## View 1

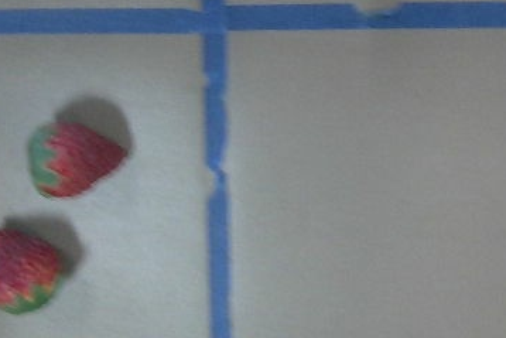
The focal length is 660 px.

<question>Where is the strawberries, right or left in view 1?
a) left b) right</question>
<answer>a</answer>
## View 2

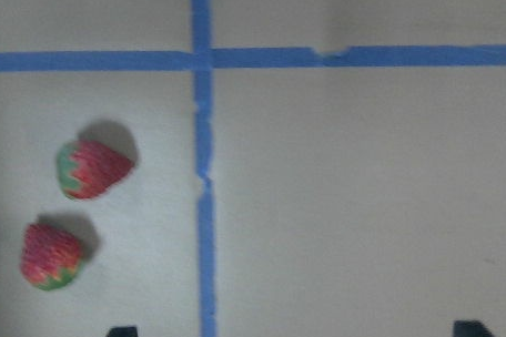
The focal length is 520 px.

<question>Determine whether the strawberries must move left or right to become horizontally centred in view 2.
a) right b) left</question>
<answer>a</answer>
